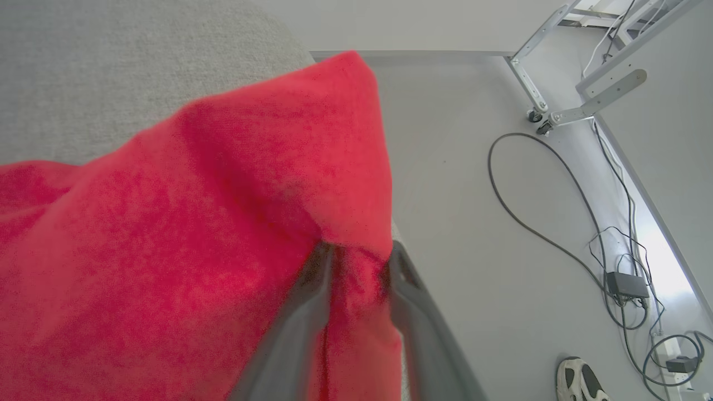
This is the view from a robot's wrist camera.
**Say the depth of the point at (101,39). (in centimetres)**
17.7 cm or so.

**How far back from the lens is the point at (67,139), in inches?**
I'd say 5.7 in.

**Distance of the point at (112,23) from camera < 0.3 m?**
Yes

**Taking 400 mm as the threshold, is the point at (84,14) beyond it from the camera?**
No

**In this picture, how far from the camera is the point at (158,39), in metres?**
0.187 m.

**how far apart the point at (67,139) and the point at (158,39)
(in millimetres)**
The distance is about 94 mm.

